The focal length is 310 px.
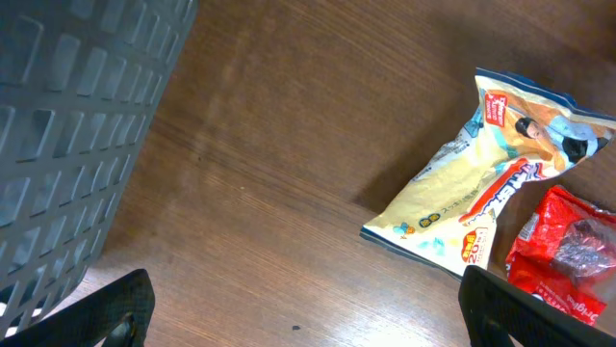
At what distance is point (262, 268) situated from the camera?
0.328 metres

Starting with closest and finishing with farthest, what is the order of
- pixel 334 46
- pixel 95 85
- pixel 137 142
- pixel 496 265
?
pixel 95 85 < pixel 137 142 < pixel 334 46 < pixel 496 265

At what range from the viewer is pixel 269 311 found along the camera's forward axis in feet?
1.094

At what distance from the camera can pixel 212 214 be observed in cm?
31.9

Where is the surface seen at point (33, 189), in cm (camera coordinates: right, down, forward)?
(-14.2, 0.8, 16.0)

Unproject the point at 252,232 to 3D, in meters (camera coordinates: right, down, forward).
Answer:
(-0.057, 0.060, 0.323)

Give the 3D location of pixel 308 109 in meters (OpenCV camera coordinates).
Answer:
(0.000, -0.064, 0.310)

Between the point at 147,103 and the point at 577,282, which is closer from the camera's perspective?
the point at 147,103

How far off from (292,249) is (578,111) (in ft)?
0.920

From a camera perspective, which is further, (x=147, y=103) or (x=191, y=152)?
(x=191, y=152)

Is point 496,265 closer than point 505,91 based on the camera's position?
No

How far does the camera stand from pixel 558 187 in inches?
11.86

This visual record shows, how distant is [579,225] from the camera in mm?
289

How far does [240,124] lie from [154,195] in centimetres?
11.3

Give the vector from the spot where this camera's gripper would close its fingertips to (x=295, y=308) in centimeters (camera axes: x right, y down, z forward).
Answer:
(-1.2, 11.0, 23.8)

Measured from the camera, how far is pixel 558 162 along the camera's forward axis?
0.764 ft

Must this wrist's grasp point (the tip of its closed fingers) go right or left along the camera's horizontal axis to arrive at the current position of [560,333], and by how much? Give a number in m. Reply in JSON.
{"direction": "right", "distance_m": 0.049}

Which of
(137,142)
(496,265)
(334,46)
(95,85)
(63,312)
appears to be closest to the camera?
(63,312)

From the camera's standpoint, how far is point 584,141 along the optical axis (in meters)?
0.237

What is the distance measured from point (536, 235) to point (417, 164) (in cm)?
13.5

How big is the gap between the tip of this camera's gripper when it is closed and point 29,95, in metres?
0.142

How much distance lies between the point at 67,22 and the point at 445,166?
11.60 inches

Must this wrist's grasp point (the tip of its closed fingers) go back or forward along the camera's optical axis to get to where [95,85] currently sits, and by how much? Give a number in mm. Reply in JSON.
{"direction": "forward", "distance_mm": 78}

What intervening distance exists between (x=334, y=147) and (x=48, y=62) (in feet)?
0.750

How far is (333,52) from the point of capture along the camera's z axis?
30.4 centimetres

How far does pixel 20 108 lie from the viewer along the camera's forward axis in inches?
5.16

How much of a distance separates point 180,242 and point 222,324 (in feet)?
0.328
